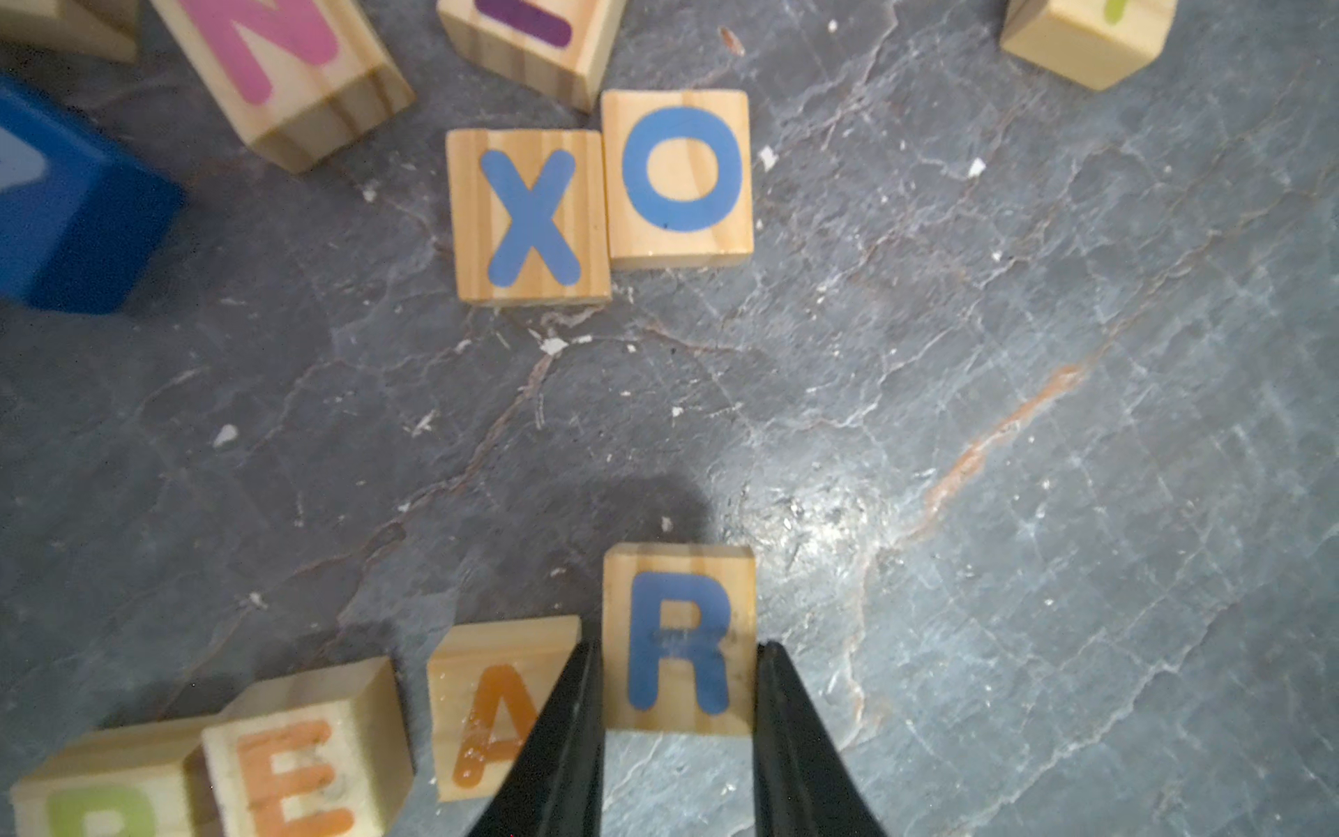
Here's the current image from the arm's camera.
Q1. Please tell me the depth of the block located at (681, 594) as seen from the camera. (in centimeters) No need to be exact.
A1. 9cm.

Q2. Exceeds 1.7cm in width: the block located at (681, 594)? (yes/no)
A2. Yes.

Q3. Can you estimate how wide the cube located at (527, 178) actually is in centimeters? No need to be exact.
A3. 3cm.

Q4. Find the depth of the cube located at (527, 178). (in centimeters) No need to be exact.
A4. 9cm.

